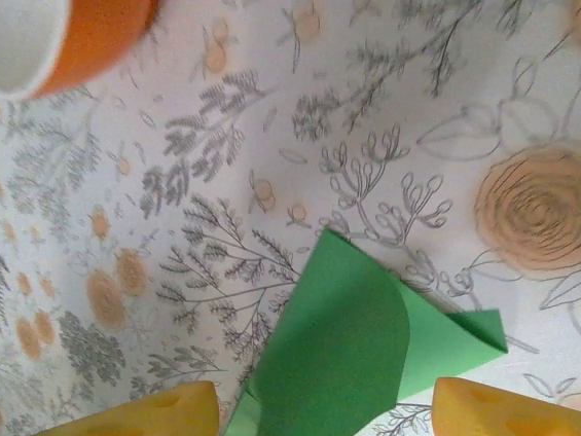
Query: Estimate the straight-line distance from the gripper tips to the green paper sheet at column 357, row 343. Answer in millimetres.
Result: 74mm in a straight line.
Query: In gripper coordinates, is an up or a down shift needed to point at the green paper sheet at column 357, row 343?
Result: The gripper should go down.
